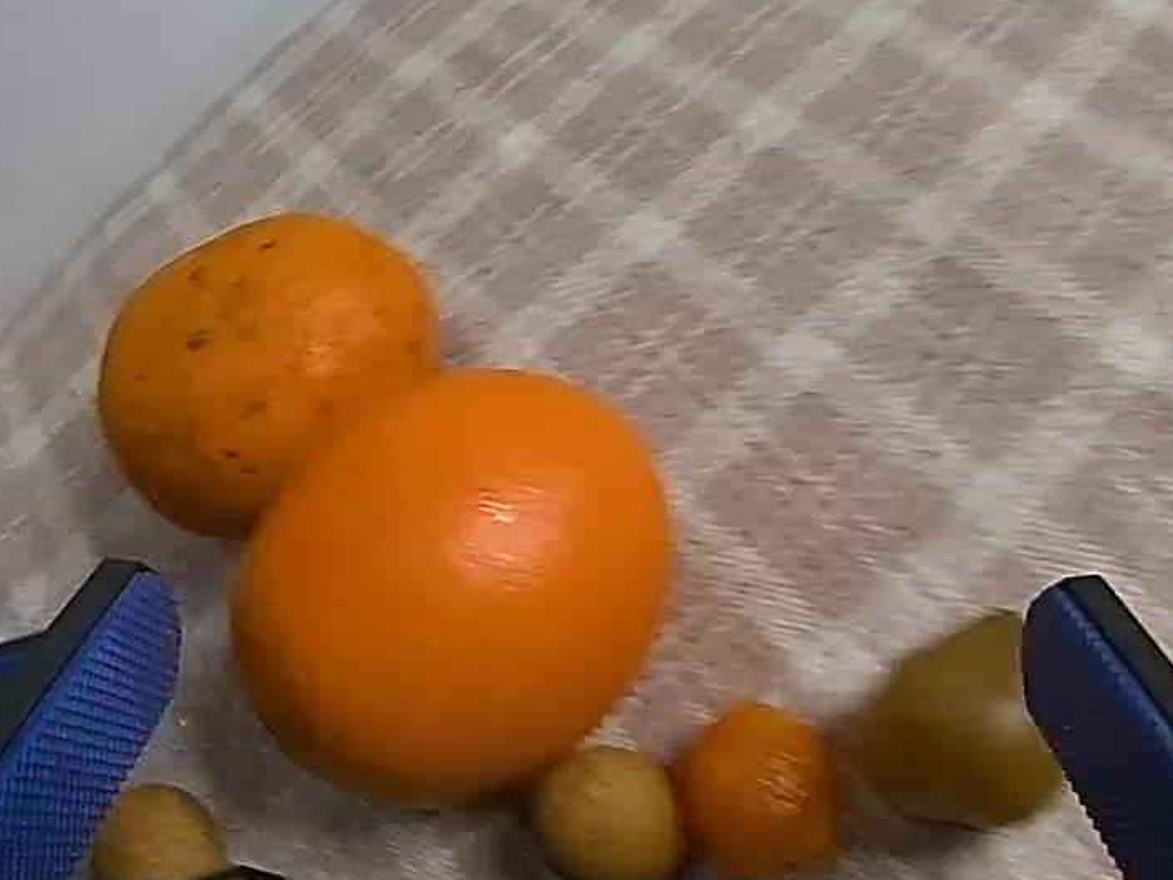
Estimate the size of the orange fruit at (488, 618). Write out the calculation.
Real span ≈ 5.7 cm
Edge pixels: (319, 449), (594, 724)
Span in pixels = sqrt((594 - 319)^2 + (724 - 449)^2) = 389 px
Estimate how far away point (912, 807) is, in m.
0.126
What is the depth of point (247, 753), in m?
0.180
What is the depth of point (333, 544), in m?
0.134
